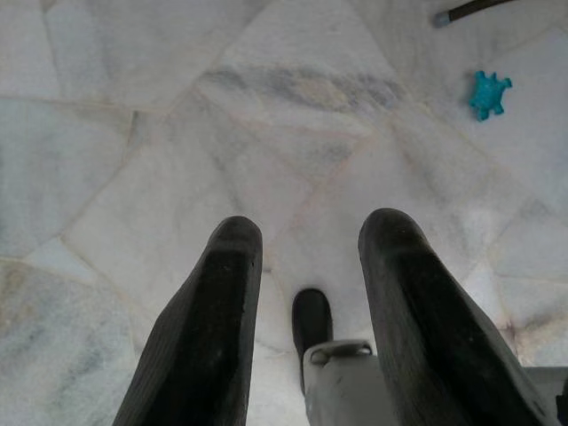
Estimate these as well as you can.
range to the spot at pixel (374, 181):
674 millimetres.
viewer distance to the spot at pixel (237, 183):
678 millimetres.
the spot at pixel (547, 327) / the spot at pixel (374, 181) distance:
412 millimetres.
3D distance between the spot at pixel (237, 183) and the spot at pixel (72, 224):
322 millimetres.
depth of the spot at pixel (141, 104):
693 millimetres.
camera range to the spot at pixel (72, 224):
677 millimetres.
